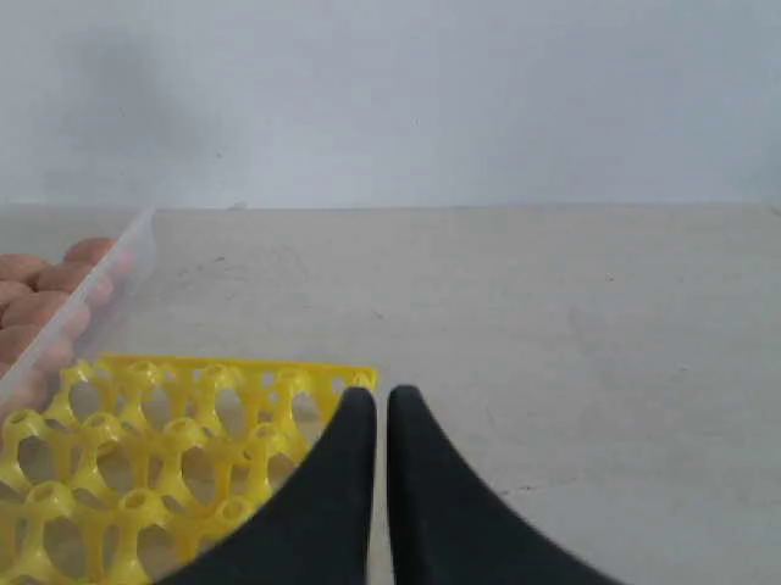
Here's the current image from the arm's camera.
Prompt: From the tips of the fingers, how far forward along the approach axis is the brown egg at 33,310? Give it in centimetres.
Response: Approx. 30.6cm

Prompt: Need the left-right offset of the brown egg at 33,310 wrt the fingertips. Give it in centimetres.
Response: Left 25.5cm

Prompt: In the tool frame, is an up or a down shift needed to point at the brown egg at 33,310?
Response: Down

